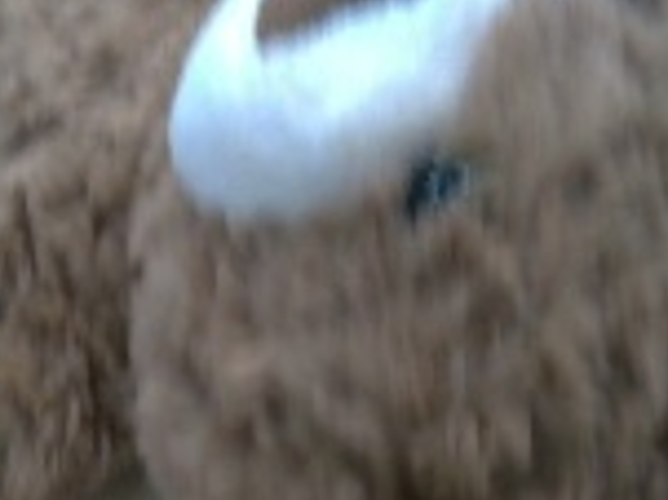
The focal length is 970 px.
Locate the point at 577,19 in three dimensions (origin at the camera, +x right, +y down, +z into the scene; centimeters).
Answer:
(3.5, -3.3, 14.7)

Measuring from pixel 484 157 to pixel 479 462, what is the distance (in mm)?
43

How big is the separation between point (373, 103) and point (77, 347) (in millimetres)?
84

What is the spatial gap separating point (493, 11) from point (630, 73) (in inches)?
0.84

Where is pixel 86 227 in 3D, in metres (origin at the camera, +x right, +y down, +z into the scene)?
(-0.050, -0.004, 0.191)

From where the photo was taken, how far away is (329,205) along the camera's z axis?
145mm

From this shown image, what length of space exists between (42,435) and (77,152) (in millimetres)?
57

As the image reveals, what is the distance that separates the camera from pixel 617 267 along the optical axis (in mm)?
136

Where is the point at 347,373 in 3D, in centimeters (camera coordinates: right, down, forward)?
(0.2, 1.8, 13.9)

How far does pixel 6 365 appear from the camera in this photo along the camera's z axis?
18.5cm

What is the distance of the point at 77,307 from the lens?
190 millimetres

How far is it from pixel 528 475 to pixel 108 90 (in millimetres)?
118

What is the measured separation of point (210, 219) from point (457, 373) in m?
0.047

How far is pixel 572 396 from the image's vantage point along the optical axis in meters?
0.132

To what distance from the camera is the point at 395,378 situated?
136 millimetres

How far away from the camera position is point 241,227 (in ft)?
0.493

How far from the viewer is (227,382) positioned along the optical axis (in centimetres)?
14.5

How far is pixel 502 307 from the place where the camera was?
13.6 cm
